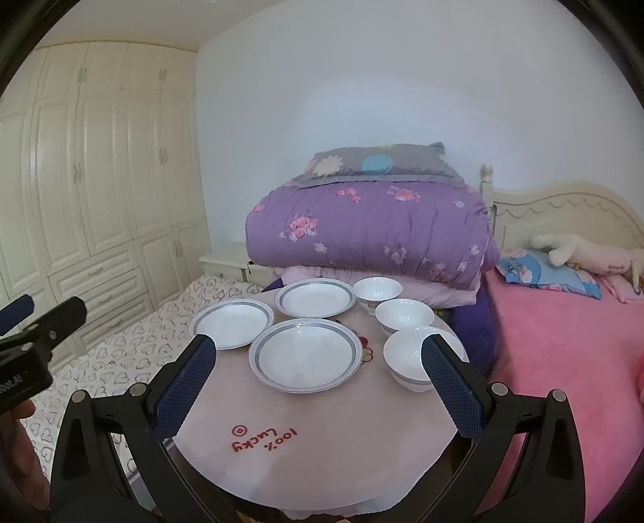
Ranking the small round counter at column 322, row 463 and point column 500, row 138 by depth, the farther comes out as point column 500, row 138.
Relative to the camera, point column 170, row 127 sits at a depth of 158.2 cm.
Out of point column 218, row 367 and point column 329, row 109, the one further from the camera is point column 329, row 109.
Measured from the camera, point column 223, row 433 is 27.9 cm away.
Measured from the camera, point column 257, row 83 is 143.3 cm away.
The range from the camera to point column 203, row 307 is 146.1 cm.
